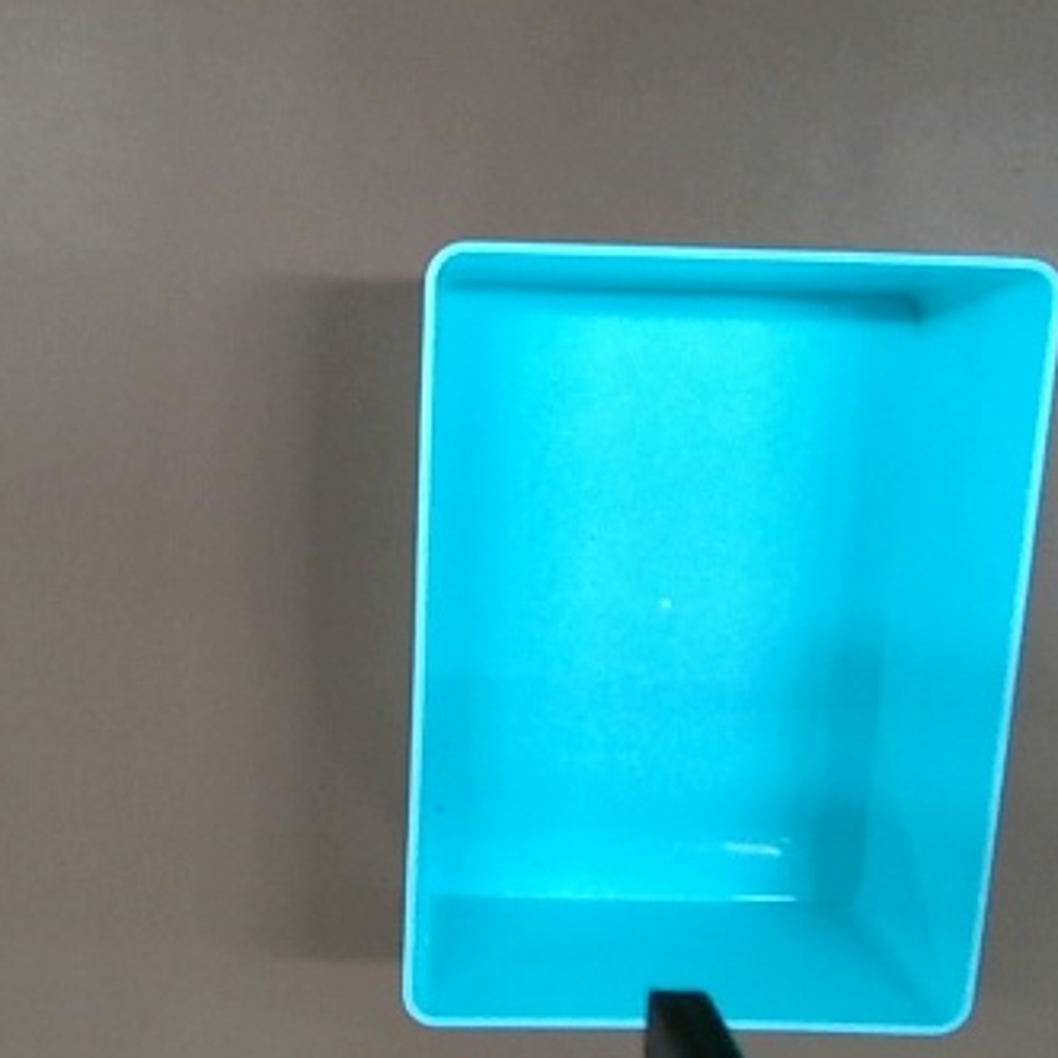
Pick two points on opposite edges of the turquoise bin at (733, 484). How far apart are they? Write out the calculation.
Actual span ≈ 25.3 cm
Opposite edges: (417, 631), (1018, 650)
Span in the image = sqrt((1018 - 417)^2 + (650 - 631)^2) = 601 px
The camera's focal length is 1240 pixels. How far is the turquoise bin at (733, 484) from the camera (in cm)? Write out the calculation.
Distance from the camera = focal length * actual span / span in the image = 1240 * 25.3 / 601 = 52.2 cm
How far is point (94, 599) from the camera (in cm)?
58.0
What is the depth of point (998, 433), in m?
0.509
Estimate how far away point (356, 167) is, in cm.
54.5
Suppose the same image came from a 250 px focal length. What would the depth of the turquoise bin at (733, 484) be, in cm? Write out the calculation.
Distance from the camera = focal length * actual span / span in the image = 250 * 25.3 / 601 = 10.5 cm
